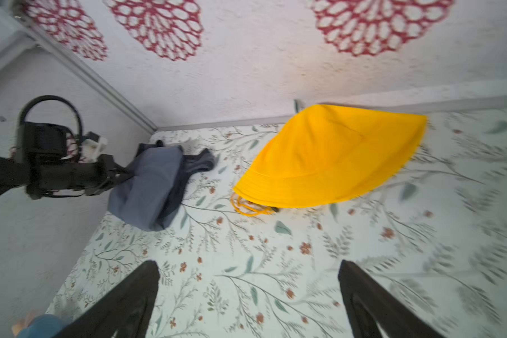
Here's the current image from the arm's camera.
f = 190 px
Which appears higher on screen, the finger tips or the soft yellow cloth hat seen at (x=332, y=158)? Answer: the soft yellow cloth hat seen at (x=332, y=158)
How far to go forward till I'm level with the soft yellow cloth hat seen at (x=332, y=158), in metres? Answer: 0.23
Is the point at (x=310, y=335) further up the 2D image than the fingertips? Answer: no
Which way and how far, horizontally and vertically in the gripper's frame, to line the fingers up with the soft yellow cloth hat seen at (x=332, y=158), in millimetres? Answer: right by 137, down by 43
